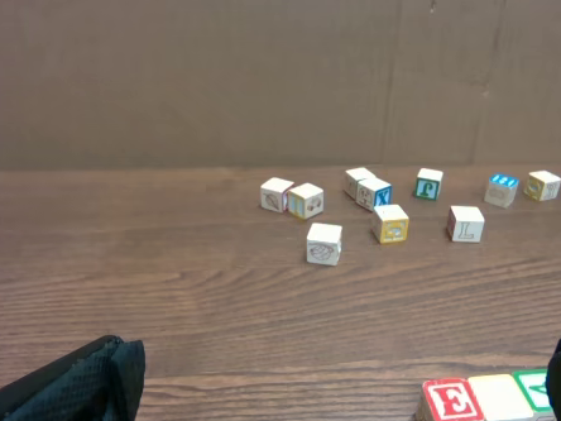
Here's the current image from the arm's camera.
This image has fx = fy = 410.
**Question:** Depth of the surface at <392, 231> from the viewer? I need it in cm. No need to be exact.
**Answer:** 43

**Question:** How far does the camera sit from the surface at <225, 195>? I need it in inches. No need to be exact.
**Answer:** 21

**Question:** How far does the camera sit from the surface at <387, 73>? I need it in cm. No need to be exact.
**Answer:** 56

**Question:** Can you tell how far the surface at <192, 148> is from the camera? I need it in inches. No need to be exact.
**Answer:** 25

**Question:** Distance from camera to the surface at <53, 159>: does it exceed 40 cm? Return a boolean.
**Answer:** True

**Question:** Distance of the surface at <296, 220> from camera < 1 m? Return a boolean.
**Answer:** True

